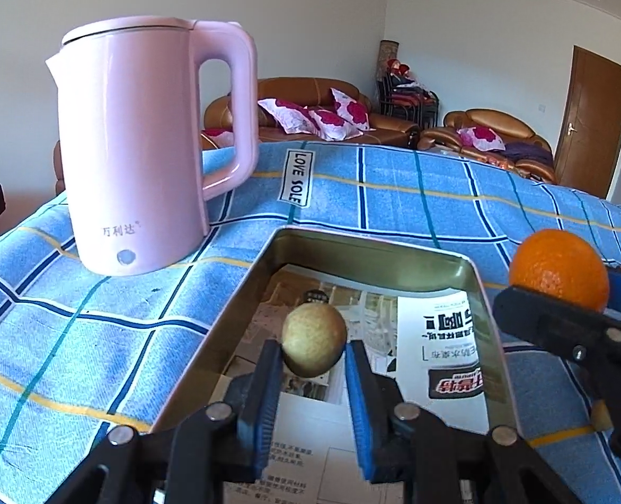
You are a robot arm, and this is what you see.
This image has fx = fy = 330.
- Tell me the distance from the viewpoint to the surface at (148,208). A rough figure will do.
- 9 in
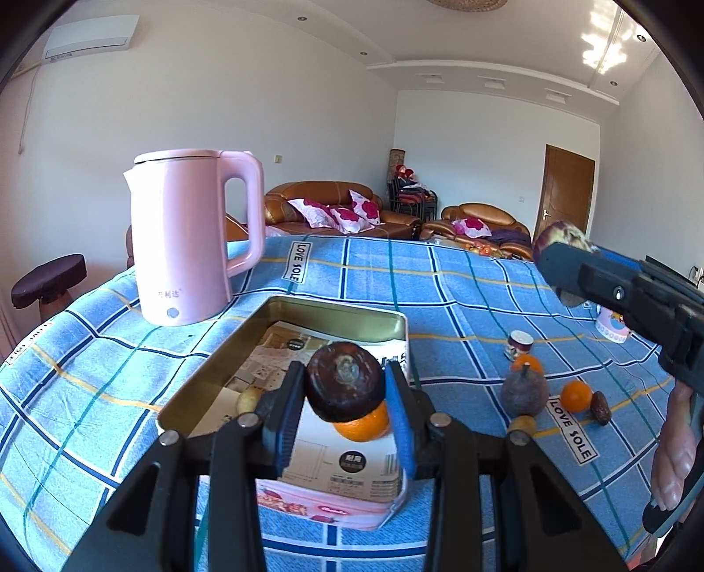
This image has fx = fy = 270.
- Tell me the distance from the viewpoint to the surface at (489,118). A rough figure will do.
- 121 in
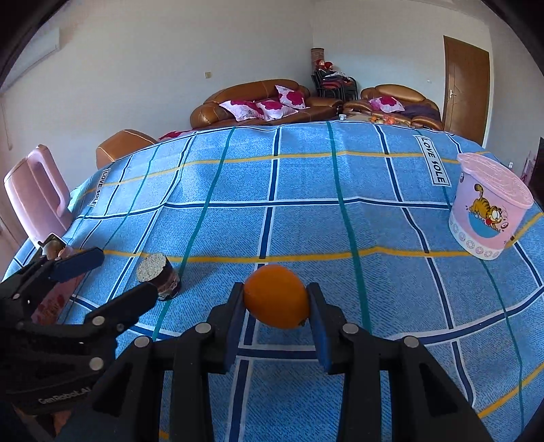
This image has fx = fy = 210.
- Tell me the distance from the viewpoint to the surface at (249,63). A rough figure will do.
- 89 in
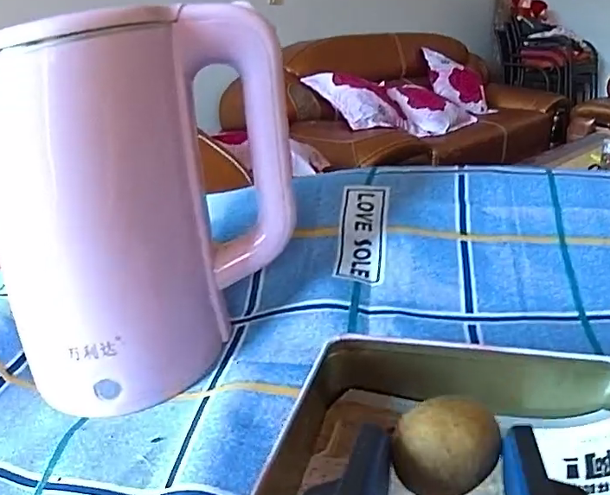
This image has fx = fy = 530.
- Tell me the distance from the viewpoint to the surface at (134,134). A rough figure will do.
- 10 in
